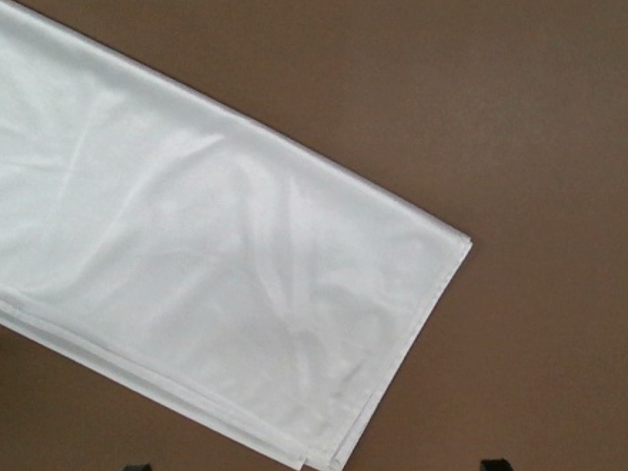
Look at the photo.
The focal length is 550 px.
### What's the distance from my viewpoint to the spot at 314,387? Use millimeters. Just the number.
659

### Where along the depth axis is the spot at 144,83, counting from the camera? Use millimeters. Just the number.
644

### What's the distance between the spot at 354,63 and the spot at 367,428? Use millimeters. Just the number.
426

### Estimate the true distance between the spot at 247,324 and the spot at 608,199. Use millimeters. Just the number.
437

### Report the depth value at the spot at 608,199. Use millimeters. Just the number.
591

### What's the depth of the spot at 247,324 in this frame? Use millimeters. Just the number.
662

